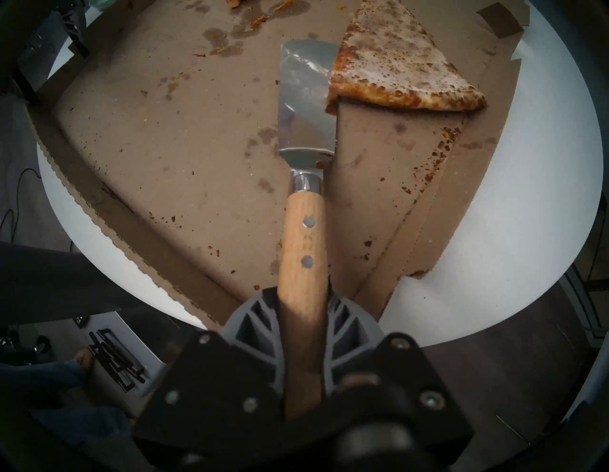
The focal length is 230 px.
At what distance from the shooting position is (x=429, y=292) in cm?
16.1

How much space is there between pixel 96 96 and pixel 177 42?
108mm

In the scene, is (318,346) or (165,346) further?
(165,346)

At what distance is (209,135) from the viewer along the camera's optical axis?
186 millimetres

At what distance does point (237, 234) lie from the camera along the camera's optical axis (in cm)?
17.1

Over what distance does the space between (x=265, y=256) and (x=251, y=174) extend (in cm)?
6.5

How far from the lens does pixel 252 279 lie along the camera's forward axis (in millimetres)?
165

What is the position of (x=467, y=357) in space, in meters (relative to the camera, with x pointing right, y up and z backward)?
(0.682, -0.521, -0.822)

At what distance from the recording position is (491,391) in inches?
31.08

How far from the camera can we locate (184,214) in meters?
0.175

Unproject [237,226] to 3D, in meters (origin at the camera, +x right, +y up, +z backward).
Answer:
(-0.047, 0.003, -0.172)

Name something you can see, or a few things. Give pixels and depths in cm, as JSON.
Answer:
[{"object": "metal spatula", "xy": [307, 109], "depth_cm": 16.6}]

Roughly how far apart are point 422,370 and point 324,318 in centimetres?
4.3

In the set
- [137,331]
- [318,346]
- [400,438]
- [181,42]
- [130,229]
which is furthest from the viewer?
[137,331]

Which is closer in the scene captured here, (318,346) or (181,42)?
(318,346)

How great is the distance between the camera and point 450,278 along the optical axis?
0.531ft

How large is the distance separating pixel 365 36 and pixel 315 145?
128 mm

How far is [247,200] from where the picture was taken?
0.175m
